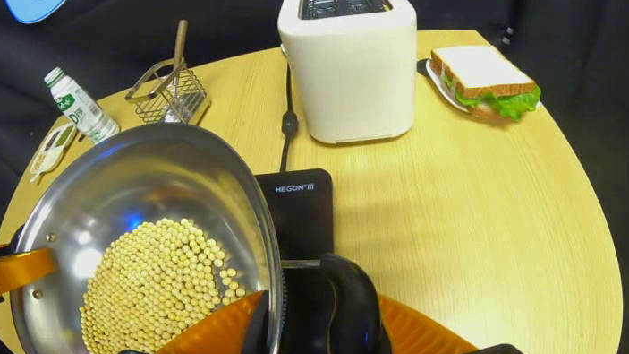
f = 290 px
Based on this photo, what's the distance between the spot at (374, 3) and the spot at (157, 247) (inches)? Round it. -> 14 in
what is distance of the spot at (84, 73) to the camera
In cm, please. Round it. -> 61 cm
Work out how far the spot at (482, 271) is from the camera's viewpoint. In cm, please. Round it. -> 21 cm
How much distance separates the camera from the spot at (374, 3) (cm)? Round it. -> 24 cm
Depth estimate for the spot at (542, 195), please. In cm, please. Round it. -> 23 cm
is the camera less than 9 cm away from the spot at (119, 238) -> No
